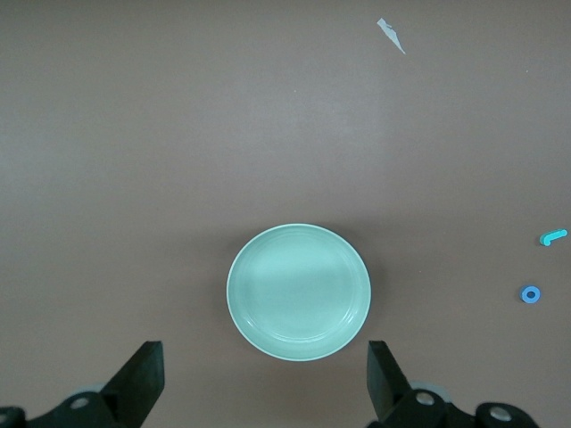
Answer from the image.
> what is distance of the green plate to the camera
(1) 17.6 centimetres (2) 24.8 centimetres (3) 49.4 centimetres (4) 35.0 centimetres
(3)
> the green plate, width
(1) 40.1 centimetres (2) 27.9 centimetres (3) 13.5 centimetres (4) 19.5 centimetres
(4)
